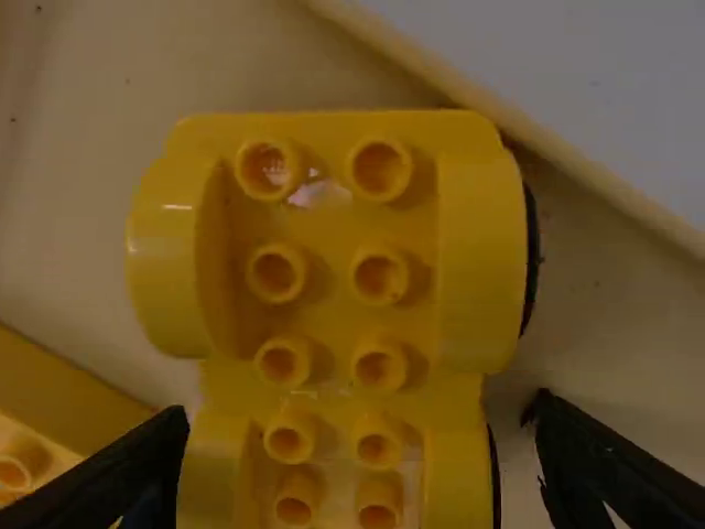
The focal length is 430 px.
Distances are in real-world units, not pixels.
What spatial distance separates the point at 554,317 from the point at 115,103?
3.87 inches

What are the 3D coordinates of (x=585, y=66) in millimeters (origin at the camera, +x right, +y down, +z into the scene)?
(38, -34, 72)

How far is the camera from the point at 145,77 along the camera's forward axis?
0.082 m

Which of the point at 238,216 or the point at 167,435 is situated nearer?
the point at 238,216

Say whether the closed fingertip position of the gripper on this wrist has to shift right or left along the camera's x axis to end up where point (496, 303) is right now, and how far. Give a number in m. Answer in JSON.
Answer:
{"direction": "right", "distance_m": 0.017}

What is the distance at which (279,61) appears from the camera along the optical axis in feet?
0.256

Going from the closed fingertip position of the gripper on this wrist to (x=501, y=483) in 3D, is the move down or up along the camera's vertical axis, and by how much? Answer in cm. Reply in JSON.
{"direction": "down", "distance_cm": 1.8}

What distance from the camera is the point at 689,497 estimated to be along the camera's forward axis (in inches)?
2.21

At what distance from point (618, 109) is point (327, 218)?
0.054 m

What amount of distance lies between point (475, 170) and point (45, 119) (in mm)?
87

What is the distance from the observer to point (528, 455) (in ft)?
0.331

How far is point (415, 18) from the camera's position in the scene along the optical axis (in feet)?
0.231

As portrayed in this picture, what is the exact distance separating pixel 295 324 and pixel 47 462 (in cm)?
7.1

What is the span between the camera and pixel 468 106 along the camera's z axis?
0.074 m

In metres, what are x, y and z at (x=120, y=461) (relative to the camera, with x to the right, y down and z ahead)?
(-0.039, 0.031, 0.068)

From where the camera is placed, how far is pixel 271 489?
7.7 cm

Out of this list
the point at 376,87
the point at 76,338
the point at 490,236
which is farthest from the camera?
the point at 76,338

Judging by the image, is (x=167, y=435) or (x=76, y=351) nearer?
(x=167, y=435)

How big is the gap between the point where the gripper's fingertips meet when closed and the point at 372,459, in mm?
24

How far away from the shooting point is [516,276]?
0.055m

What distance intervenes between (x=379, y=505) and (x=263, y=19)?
0.087 metres

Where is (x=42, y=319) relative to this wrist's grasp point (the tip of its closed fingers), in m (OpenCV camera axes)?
(-0.078, -0.022, 0.008)

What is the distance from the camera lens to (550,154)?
0.076 m

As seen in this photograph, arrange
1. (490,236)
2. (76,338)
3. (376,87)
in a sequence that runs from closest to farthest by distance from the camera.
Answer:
1. (490,236)
2. (376,87)
3. (76,338)

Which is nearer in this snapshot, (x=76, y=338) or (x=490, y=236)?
(x=490, y=236)

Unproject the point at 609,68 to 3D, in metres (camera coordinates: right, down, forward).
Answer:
(0.042, -0.034, 0.072)

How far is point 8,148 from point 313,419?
0.278ft
